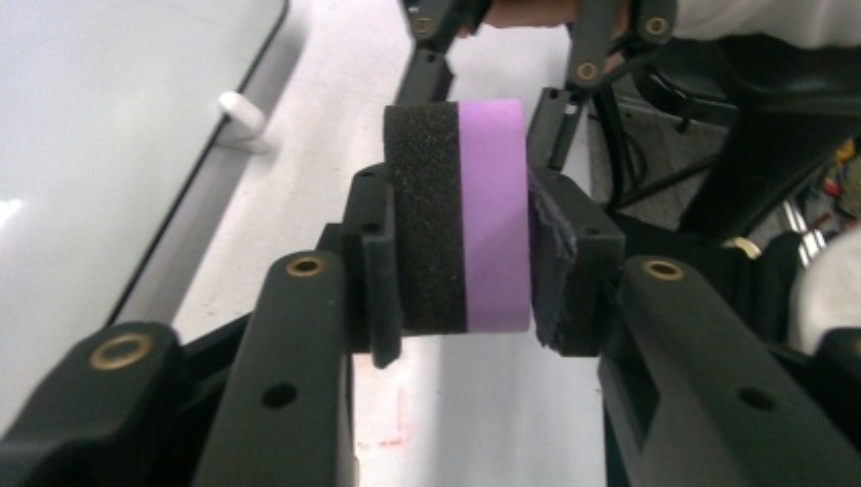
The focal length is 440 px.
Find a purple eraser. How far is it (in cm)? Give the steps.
Location: (488, 118)
Edges: (491, 102), (499, 332)
Size in pixels = √((499 - 491)² + (332 - 102)²) = 230 px
True size ≈ 5.4 cm
Distance = focal length × true size / size in pixels = 440 × 5.4 / 230 = 10.3 cm
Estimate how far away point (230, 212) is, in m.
0.22
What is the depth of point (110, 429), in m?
0.05
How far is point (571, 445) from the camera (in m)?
0.18
